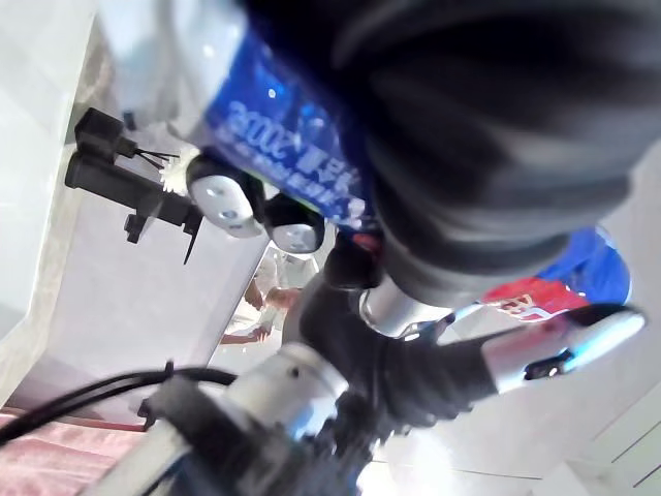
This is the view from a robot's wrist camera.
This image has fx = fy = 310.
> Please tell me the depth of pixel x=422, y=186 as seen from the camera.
6.9cm.
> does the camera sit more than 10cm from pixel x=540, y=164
No.
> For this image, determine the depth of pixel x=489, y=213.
6.7cm.
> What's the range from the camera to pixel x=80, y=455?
69.1cm.
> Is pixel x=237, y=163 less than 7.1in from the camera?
Yes.
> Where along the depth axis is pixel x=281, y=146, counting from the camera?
8.8cm.
